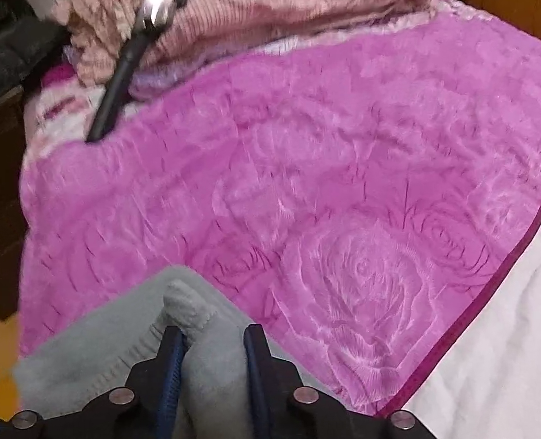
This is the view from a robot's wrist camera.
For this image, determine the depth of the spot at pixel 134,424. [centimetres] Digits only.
6.0
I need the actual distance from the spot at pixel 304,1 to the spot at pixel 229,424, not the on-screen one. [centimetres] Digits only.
56.2
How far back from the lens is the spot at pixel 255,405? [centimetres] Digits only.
8.2
